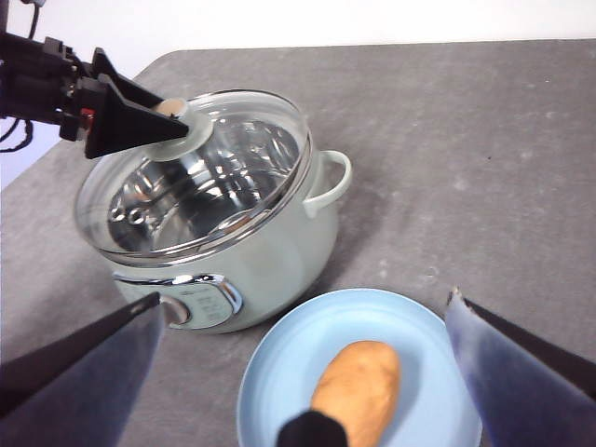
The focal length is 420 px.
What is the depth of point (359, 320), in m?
0.41
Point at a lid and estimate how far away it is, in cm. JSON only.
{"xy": [170, 202], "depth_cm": 47.9}
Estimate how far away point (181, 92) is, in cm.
86.0
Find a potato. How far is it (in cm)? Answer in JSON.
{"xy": [357, 391], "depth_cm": 8.0}
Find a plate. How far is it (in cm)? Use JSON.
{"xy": [435, 414], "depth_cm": 5.4}
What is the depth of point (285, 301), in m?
0.41
